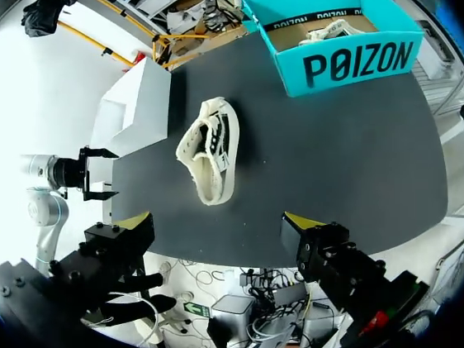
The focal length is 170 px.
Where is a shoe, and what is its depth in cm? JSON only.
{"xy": [214, 148], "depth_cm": 35.0}
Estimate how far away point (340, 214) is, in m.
0.27
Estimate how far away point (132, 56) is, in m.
1.85
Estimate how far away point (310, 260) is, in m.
0.07
